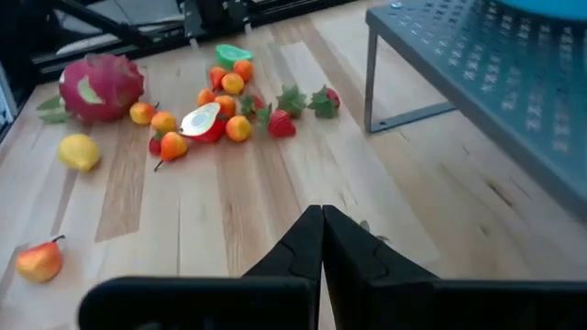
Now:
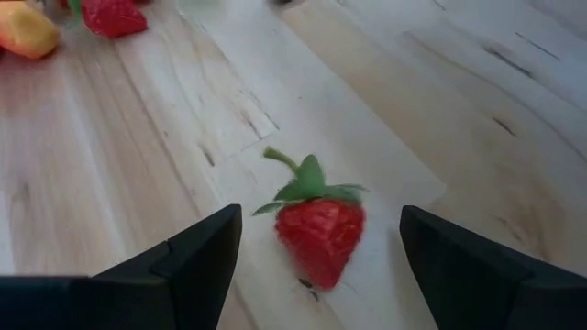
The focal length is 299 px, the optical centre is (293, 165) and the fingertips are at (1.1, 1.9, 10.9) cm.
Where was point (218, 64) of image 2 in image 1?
[330, 163]
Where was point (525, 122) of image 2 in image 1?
[498, 232]
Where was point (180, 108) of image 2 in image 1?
[307, 183]
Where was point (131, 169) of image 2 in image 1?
[280, 210]
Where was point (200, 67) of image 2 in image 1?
[320, 162]
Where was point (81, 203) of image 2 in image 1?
[255, 220]
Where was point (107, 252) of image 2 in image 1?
[265, 244]
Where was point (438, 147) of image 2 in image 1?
[442, 234]
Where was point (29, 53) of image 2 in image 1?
[238, 139]
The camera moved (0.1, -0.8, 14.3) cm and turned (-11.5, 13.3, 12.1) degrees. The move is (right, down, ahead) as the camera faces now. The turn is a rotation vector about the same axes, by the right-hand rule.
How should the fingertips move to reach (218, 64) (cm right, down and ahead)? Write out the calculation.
Match in image 1: (330, 163)
Lens distortion: small
With the camera's turn undone = (330, 163) rotated by (11.5, -13.3, -12.1) degrees = (253, 102)
Disparity in y = 102 - 64 = 38 px
Pixels from centre = 102 - 165 = -63 px
Depth = (focal length * move down - pixels from centre * move ahead) / disparity = (299 * (-0.8) - (-63) * 14.3) / 38 = (-239.2 - (-900.9)) / 38 = 661.7 / 38 = 17.4 cm
Right of the camera = (x - centre x) * depth / focal length = (218 - 293) * 17.4 / 299 = -4.4 cm
Down from the camera = (y - centre y) * depth / focal length = (64 - 165) * 17.4 / 299 = -5.9 cm
Offset = (right, down, depth) - fingertips = (-4.4, -5.9, 17.4) - (1.1, 1.9, 10.9) = (-5.5, -7.8, 6.5) cm
Is that point where the fingertips would close? no
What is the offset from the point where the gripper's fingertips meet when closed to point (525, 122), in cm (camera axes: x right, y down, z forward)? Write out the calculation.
Match in image 1: (498, 232)
Lens distortion: small
With the camera's turn undone = (498, 232) rotated by (11.5, -13.3, -12.1) degrees = (409, 135)
Disparity in x = 409 - 525 = -116 px
Pixels from centre = 409 - 293 = 116 px
Depth = (focal length * move right - pixels from centre * move ahead) / disparity = (299 * 0.1 - 116 * 14.3) / (-116) = (29.9 - 1658.8) / (-116) = -1628.9 / (-116) = 14.0 cm
Right of the camera = (x - centre x) * depth / focal length = (525 - 293) * 14.0 / 299 = 10.9 cm
Down from the camera = (y - centre y) * depth / focal length = (122 - 165) * 14.0 / 299 = -2.0 cm
Offset = (right, down, depth) - fingertips = (10.9, -2.0, 14.0) - (1.1, 1.9, 10.9) = (9.8, -3.9, 3.1) cm
Is that point where the fingertips would close? no
